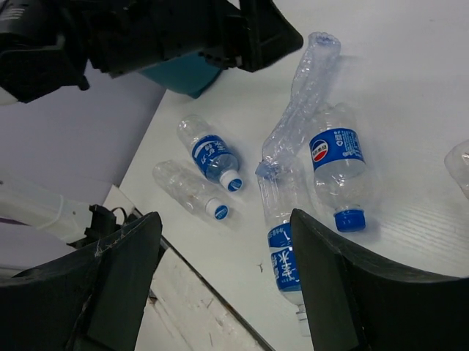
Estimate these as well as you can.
Which of the label located at column 335, row 144 or the blue cap located at column 350, row 219 survives longer if the picture is cropped downward from its top?
the blue cap

With a single light equally far from each, which of the labelled bottle located at column 342, row 179 or the blue cap located at column 350, row 219 would shade a bigger patch of the surface behind it?
the labelled bottle

Which of the blue cap located at column 350, row 219 or the labelled bottle located at column 342, row 179 would leave more free room in a box after being packed?
the blue cap

